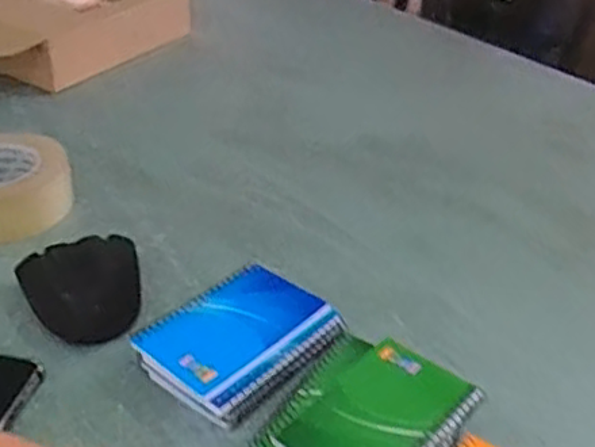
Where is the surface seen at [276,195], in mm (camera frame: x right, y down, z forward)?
(-22, -29, 802)

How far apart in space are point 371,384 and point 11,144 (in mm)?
474

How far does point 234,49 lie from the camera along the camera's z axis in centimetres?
115.1

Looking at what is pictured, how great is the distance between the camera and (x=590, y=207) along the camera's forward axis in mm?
816

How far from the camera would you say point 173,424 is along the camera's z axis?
21.74 inches

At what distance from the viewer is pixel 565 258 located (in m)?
0.737

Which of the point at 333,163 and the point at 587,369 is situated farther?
the point at 333,163

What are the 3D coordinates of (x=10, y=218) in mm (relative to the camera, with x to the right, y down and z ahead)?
(-278, -5, 747)

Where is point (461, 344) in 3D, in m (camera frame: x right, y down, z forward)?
(0.136, 0.100, 0.647)

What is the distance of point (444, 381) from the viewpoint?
563 mm

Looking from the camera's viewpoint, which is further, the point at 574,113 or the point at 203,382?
the point at 574,113

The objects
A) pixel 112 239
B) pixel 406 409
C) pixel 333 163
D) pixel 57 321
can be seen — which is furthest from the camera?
pixel 333 163

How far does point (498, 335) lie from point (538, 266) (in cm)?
10.3

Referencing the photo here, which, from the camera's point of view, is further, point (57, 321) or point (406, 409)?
point (57, 321)

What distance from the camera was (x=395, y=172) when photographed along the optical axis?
847mm

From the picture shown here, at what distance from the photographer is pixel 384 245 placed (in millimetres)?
744

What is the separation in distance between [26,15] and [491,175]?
681 millimetres

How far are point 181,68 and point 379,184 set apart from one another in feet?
1.337

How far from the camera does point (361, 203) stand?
2.603ft

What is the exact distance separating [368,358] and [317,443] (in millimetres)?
93

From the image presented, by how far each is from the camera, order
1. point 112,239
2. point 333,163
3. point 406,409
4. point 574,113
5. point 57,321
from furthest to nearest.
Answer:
1. point 574,113
2. point 333,163
3. point 112,239
4. point 57,321
5. point 406,409

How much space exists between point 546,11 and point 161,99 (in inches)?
42.79

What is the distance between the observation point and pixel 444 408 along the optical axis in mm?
542
